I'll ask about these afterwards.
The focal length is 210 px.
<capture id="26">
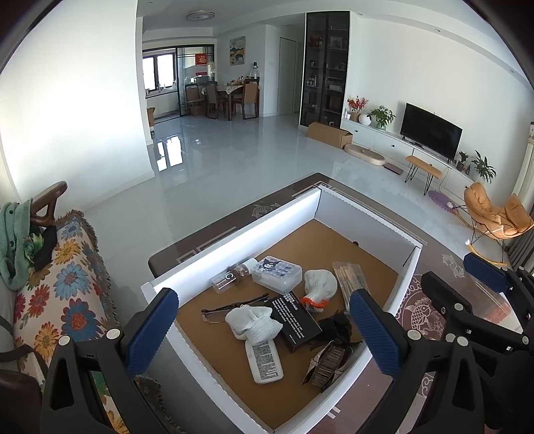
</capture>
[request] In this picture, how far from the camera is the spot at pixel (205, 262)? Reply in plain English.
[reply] Its depth is about 14.4 in.
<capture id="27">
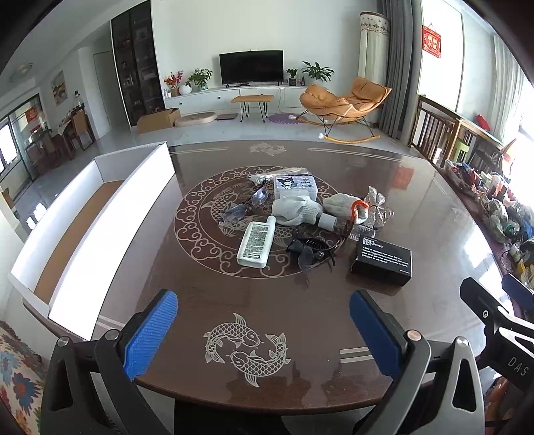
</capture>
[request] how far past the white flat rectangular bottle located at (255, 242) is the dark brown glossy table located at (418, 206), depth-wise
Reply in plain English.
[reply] 4.0 in behind.
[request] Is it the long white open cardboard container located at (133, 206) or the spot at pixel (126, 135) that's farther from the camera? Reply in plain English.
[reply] The spot at pixel (126, 135) lies farther out.
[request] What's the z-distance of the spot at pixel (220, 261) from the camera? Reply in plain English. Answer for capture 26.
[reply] I'd say 15.5 in.
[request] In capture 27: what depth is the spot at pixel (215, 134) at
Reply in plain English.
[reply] It's 86.4 in away.
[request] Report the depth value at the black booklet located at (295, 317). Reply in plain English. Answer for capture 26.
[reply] It's about 13.2 in away.
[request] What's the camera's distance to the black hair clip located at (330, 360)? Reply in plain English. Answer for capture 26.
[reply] Somewhere near 10.1 in.
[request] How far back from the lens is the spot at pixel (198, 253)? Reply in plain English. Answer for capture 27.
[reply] The spot at pixel (198, 253) sits about 14.1 in away.
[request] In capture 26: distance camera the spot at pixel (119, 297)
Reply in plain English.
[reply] It's about 35.5 in away.
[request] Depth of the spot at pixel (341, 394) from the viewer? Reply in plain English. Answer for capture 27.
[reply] It's about 7.6 in away.
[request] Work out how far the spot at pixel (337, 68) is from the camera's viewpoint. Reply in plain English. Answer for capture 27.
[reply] Roughly 82.5 in.
